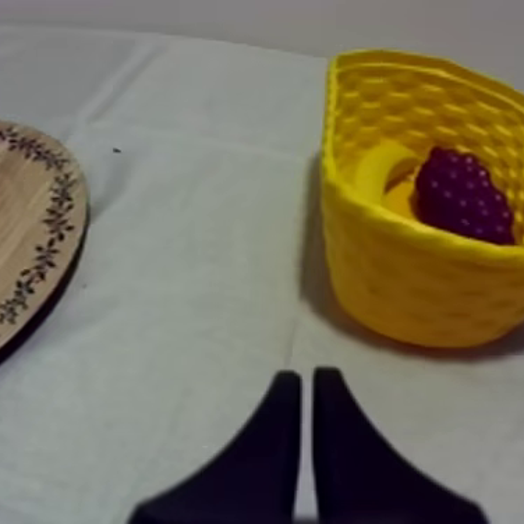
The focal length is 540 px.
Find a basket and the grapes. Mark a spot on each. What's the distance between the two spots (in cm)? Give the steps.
Basket: at (446, 280), depth ≈ 27.5 cm
Grapes: at (461, 193), depth ≈ 38.8 cm
Difference in the image plane ≈ 7.1 cm
Depth difference = 38.8 − 27.5 = 11.3 cm
Straight-line distance = √(difference in the image plane² + depth difference²) = √(7.1² + 11.3²) = 13.3 cm
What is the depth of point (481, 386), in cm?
32.4
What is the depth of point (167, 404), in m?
0.281
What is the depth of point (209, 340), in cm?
31.6
